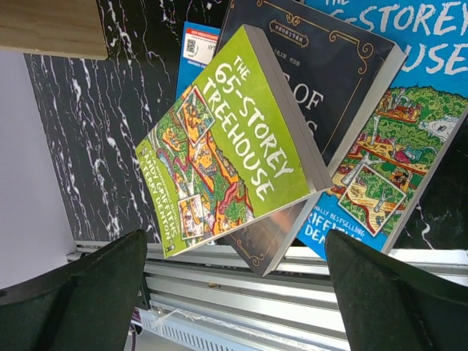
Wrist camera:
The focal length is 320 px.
Looking at this shot, are the fingertips on the left side of the dark book at (340, 67)?
=> Yep.
Toward which side of the frame must the dark book at (340, 67) be moved to get to the lime book at (231, 156)? Say left or right.
=> Left.
Where the lime book at (231, 156) is the reference, is the blue book at (381, 179) right or left of it in the photo?
=> Right.
On screen, is the lime book at (231, 156) positioned down or up compared with the dark book at (340, 67)?
=> Down.
Along the gripper's pointing axis, does a displacement of 3 inches bring the fingertips beyond the plane level with the dark book at (340, 67)?
=> Nope.
